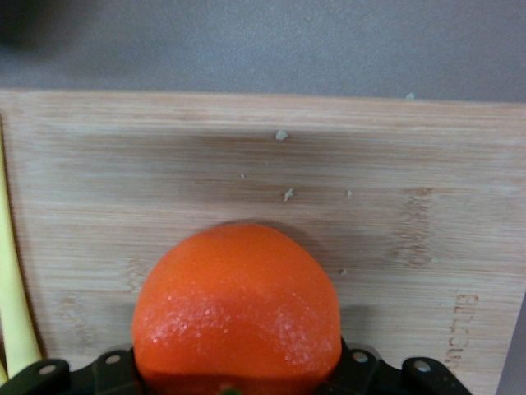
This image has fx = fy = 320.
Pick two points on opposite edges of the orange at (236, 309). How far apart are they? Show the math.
Real size ~ 7.0 cm
Endpoints: (135, 309), (338, 309)
Size in pixels = 338 - 135 = 203 px
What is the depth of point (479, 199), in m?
0.133
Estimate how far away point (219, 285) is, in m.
0.100
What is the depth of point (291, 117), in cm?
12.6
